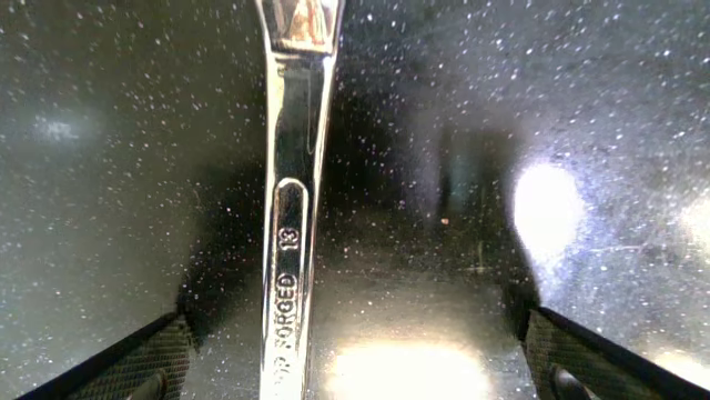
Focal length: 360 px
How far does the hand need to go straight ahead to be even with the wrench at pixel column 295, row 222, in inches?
0.2 inches

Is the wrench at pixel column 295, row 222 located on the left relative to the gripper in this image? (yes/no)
Yes

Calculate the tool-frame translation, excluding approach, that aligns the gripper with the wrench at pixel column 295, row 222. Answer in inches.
0.5 inches to the left and 1.2 inches up

